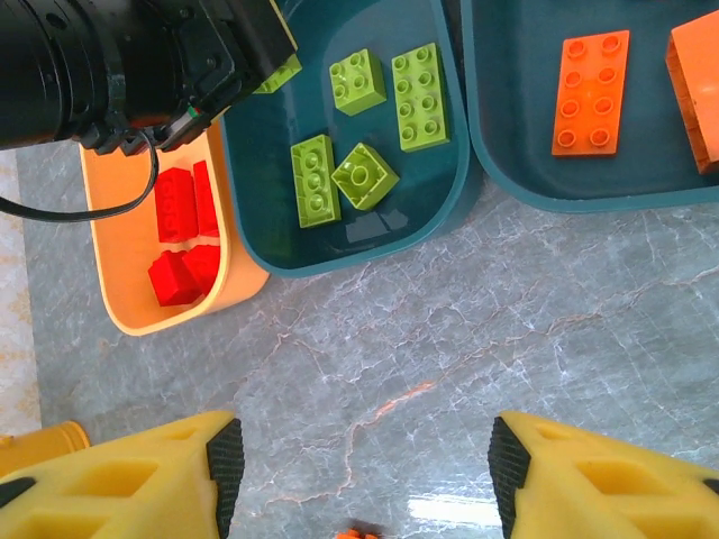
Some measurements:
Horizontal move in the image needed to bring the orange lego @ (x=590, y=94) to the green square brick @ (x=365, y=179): left.
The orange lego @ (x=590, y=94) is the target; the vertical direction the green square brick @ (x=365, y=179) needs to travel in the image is up.
